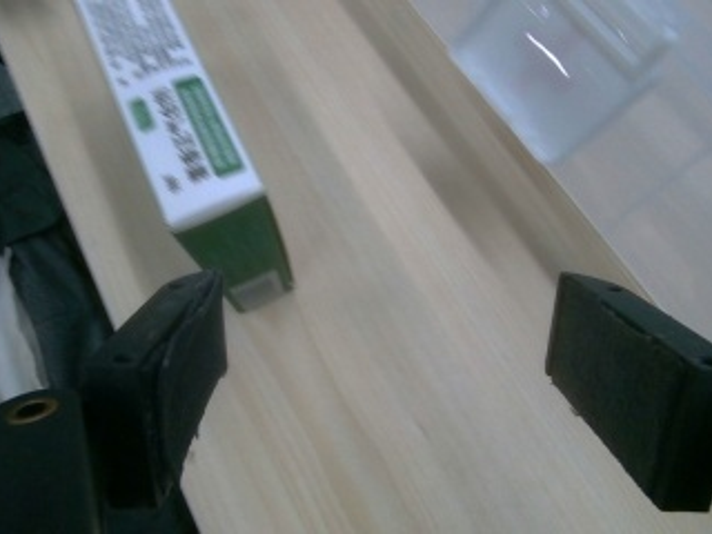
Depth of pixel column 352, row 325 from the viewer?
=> 21.1 cm
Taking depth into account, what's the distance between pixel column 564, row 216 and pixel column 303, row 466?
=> 16.5 cm
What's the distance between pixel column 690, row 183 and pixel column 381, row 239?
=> 15.9 cm
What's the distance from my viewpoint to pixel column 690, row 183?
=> 24.5 cm
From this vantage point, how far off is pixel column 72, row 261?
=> 31.1 cm
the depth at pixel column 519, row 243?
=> 22.9 cm
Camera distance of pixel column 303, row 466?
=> 19.2 cm
